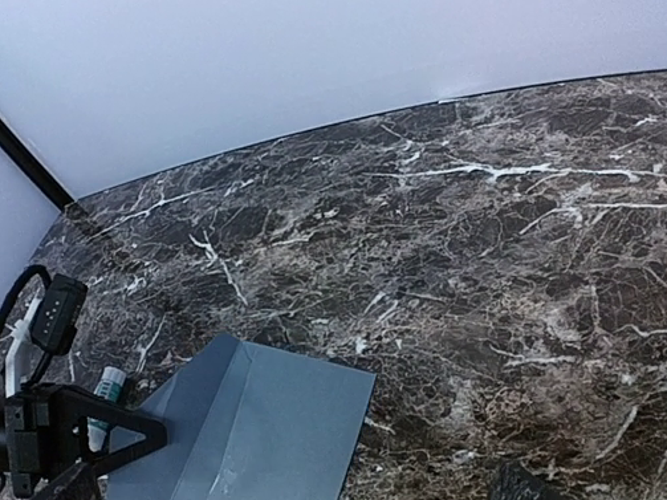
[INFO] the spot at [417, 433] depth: 28.2 centimeters.
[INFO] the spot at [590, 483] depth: 21.4 centimeters.
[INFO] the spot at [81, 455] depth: 24.4 centimeters.
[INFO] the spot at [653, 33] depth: 41.2 centimeters.
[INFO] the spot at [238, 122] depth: 64.9 centimeters.
